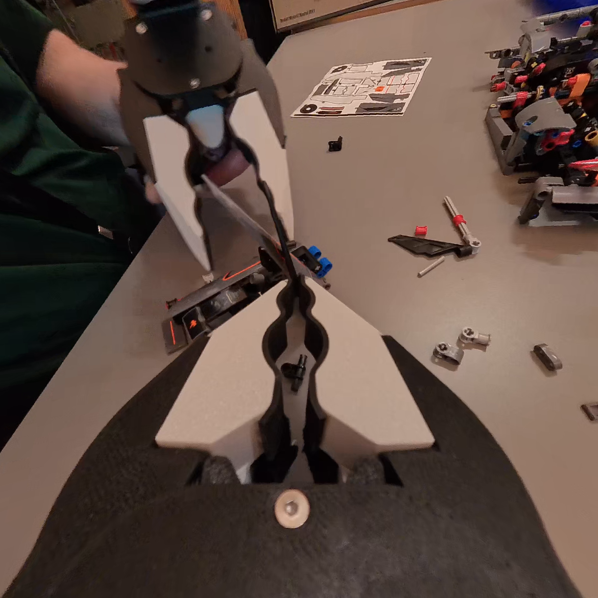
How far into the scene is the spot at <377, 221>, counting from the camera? 25.7 cm
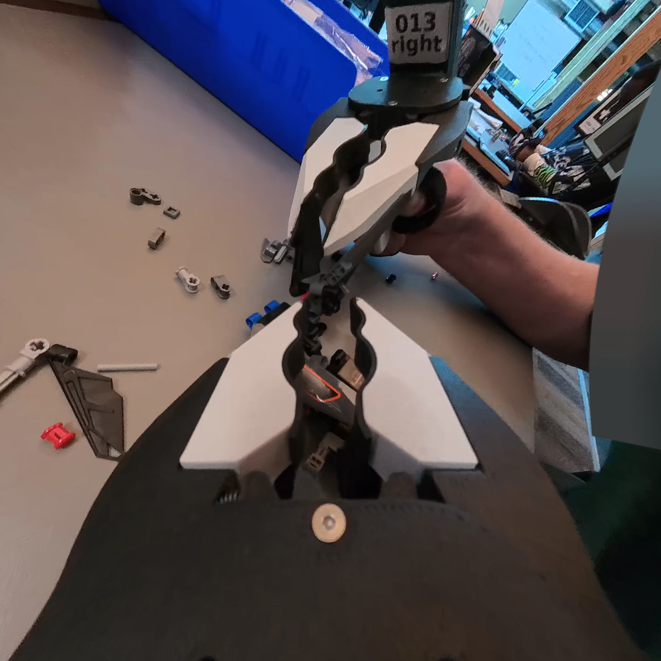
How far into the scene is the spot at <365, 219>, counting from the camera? 13.3 cm
